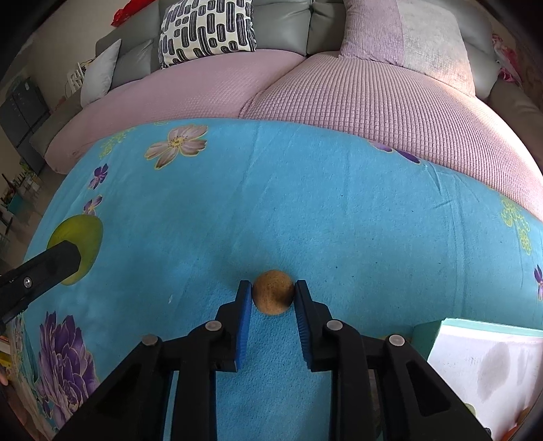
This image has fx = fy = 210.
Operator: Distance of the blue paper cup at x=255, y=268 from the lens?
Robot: No blue paper cup visible.
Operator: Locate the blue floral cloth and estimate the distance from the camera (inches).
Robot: x=305, y=210, 6.0 in
